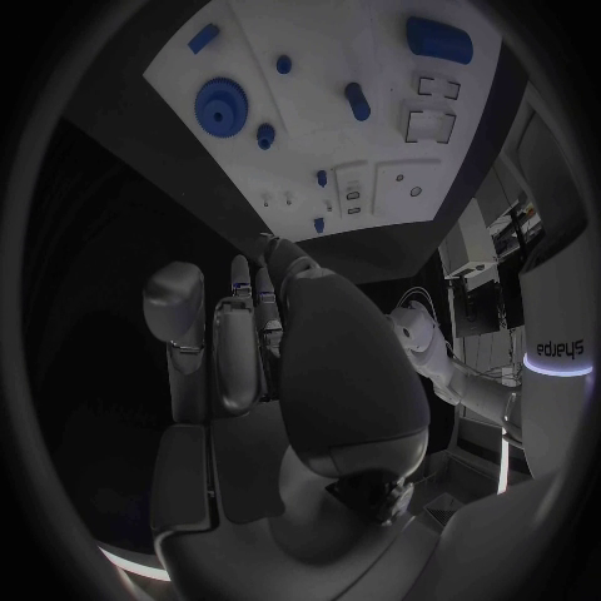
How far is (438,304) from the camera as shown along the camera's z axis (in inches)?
43.38

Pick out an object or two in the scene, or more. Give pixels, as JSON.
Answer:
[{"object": "board", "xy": [357, 38]}]

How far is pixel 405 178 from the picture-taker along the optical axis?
0.712 feet

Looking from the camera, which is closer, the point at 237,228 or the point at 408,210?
the point at 408,210

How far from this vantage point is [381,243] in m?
0.425

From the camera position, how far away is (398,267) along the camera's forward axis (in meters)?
0.563

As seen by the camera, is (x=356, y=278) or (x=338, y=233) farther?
(x=356, y=278)

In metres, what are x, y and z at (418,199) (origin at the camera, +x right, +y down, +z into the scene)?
(0.237, -0.155, 0.254)

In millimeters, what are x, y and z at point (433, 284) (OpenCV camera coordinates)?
(1180, -101, 1165)

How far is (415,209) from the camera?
0.282 metres

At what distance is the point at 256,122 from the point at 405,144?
206mm

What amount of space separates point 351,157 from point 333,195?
0.075m

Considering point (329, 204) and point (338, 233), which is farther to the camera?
point (338, 233)

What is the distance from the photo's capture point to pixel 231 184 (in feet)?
0.806

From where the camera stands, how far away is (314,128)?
0.532ft

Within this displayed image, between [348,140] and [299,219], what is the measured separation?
0.173m

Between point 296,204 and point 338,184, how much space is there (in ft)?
0.288

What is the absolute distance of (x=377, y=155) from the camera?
0.650ft
